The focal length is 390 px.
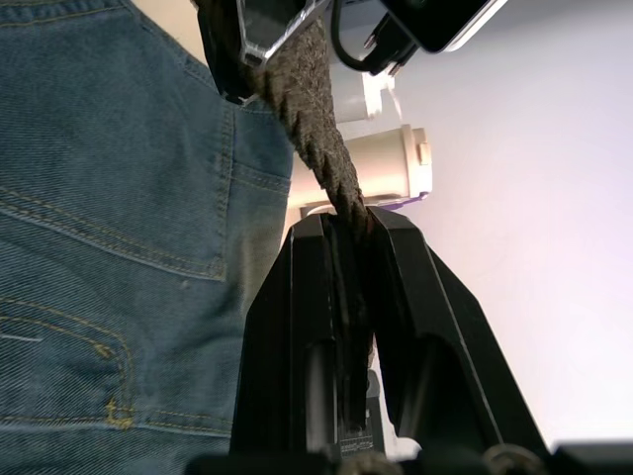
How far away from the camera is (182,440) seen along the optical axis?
208 millimetres

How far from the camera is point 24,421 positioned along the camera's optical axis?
0.449ft

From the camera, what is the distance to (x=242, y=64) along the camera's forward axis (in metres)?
0.081

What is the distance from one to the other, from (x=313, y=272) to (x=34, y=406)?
138 mm

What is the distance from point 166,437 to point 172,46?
0.811 feet

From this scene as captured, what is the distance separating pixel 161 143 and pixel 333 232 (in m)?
0.202

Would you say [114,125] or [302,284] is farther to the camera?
[114,125]

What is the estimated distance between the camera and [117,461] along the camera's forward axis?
16.9 cm

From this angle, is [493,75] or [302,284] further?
[493,75]

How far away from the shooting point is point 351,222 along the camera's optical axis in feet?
0.261

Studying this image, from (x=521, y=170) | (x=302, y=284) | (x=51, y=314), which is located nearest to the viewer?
(x=302, y=284)

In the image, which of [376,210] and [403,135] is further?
[403,135]

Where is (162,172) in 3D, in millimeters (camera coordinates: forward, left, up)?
(242, 94, 38)

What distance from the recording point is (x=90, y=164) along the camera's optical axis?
19.0cm

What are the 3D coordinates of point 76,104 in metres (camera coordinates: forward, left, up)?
(0.189, 0.116, 0.063)

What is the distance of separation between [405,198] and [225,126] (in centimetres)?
22.5

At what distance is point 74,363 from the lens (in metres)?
0.158

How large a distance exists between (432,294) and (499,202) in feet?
2.458

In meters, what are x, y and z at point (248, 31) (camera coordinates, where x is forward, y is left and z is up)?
(0.075, 0.013, 0.039)

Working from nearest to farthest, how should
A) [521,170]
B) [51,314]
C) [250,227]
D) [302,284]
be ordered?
[302,284] → [51,314] → [250,227] → [521,170]

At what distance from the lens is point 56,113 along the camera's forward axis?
17.7 cm

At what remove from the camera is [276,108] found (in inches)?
3.10

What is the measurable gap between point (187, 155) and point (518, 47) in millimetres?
785
